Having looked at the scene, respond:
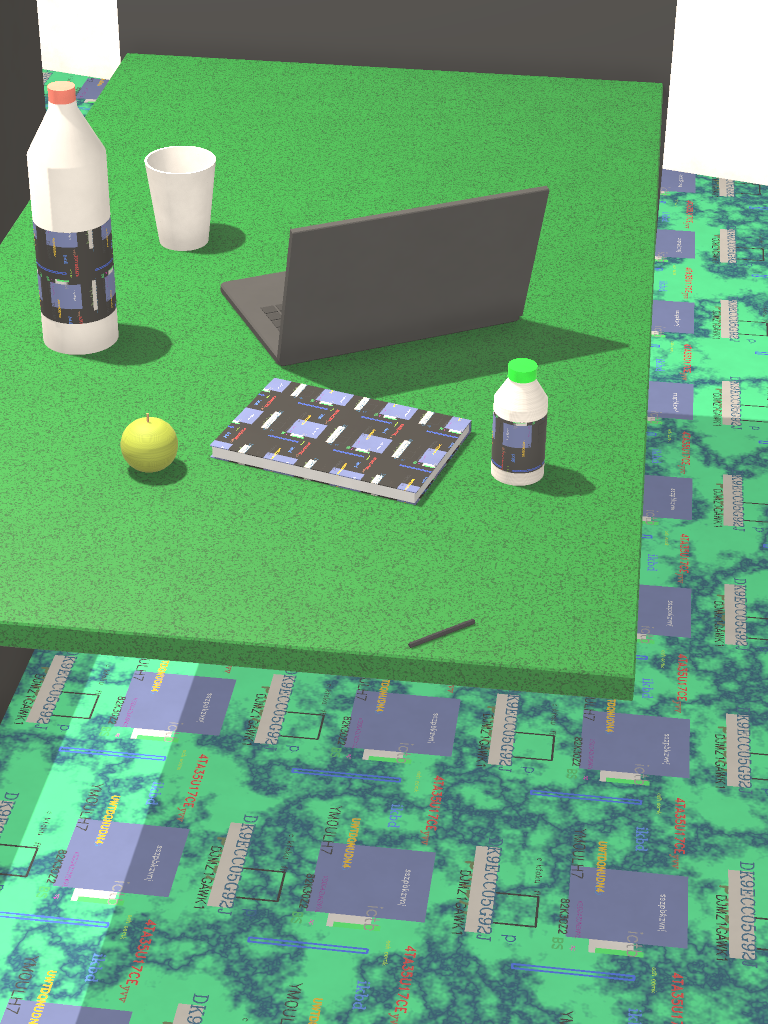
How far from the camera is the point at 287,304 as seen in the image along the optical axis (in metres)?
2.316

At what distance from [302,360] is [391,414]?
6.90 inches

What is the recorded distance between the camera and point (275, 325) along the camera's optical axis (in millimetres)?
2444

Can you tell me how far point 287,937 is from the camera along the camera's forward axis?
2943mm

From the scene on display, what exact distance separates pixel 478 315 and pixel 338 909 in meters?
0.986

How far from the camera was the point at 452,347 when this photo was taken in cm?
243.0

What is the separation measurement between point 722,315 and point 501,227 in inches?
90.29

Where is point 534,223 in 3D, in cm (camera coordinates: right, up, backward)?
(17.2, 33.1, -237.4)

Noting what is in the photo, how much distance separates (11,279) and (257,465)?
1.800 feet

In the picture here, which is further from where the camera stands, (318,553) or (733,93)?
(733,93)

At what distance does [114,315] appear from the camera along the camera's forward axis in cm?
241.7

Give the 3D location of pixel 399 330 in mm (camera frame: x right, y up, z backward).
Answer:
(18, 212, -2418)

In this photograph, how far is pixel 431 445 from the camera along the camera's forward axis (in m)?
2.212

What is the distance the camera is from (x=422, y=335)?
244.1cm

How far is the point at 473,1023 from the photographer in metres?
2.809

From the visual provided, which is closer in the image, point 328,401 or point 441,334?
point 328,401

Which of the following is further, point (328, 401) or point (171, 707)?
point (171, 707)
